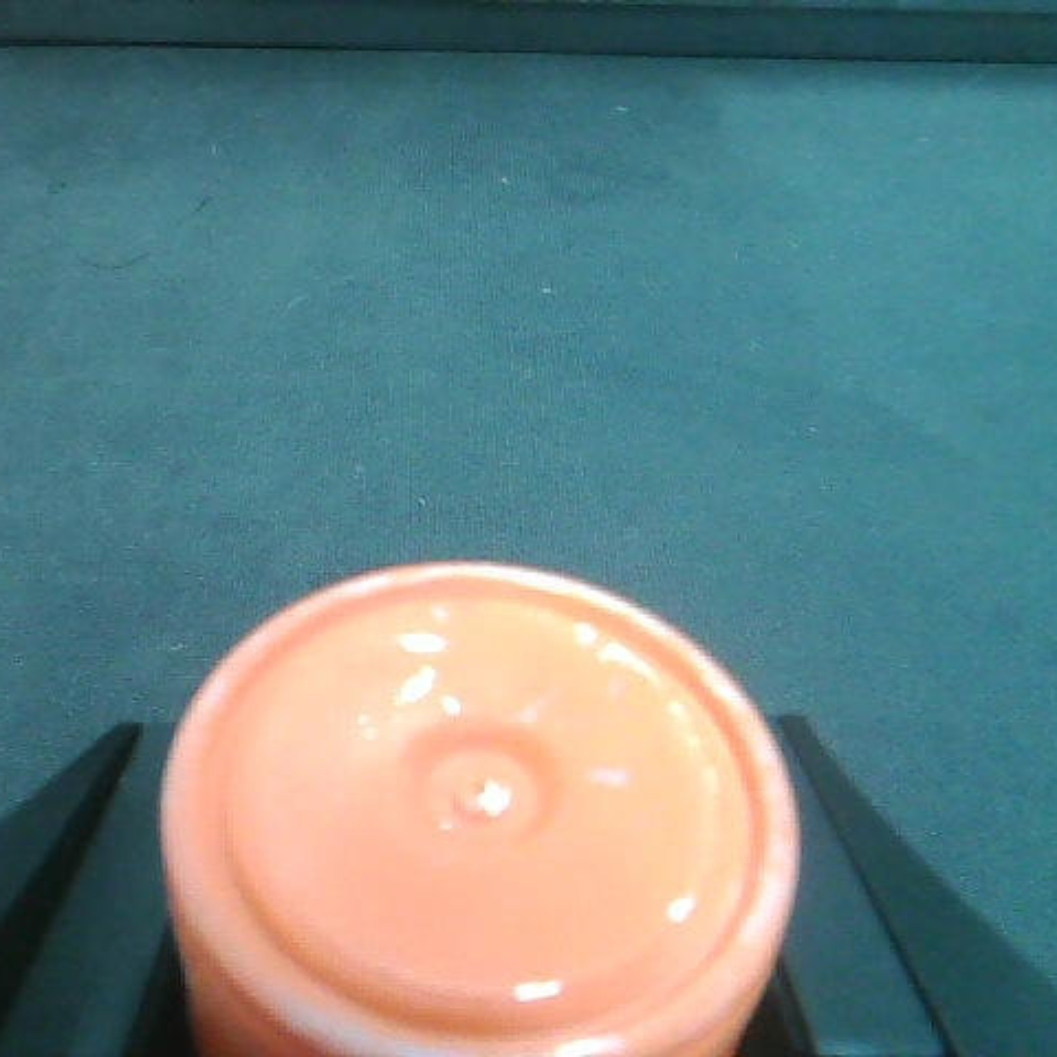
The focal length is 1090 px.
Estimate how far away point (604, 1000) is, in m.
0.07
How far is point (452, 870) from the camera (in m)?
0.08
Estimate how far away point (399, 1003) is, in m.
0.07
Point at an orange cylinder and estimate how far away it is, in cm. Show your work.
Pixel: (478, 815)
Opposite edges: (164, 810), (793, 810)
Size in pixels = 793 - 164 = 629 px
Physical size ≈ 4.8 cm
Depth = focal length · physical size / size in pixels = 1090 · 4.8 / 629 = 8.3 cm
